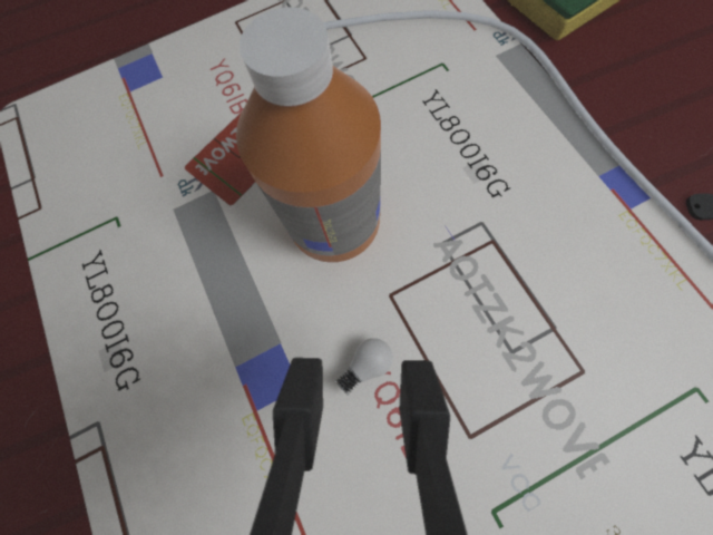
Q1. Estimate the depth separation of the surface at 47,282 relative to the bulb at pixel 367,363.
A1. Approx. 50 millimeters.

Q2. distance camera the card at pixel 222,166
A2. Approx. 270 millimeters.

Q3. What's the distance to the surface at 86,232 from the camera position?
A3. Approx. 262 millimeters.

